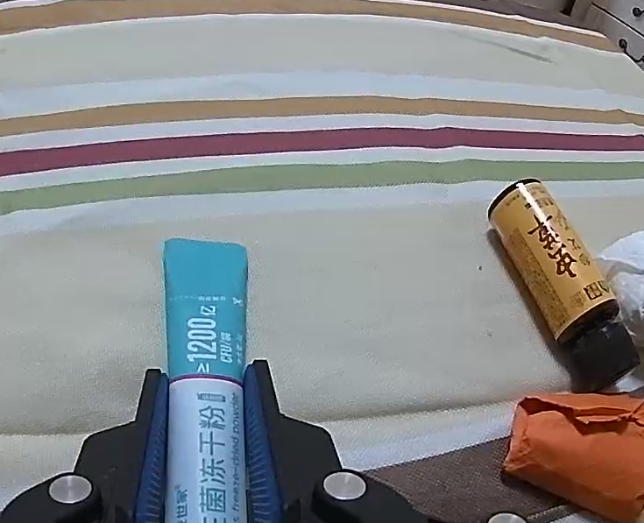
the spot at (547, 6) depth from viewpoint	53.4 inches
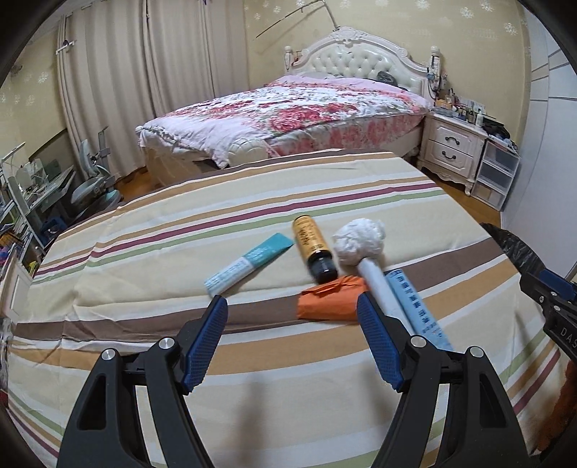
the spot at (320, 337) depth from viewpoint	5.9 inches
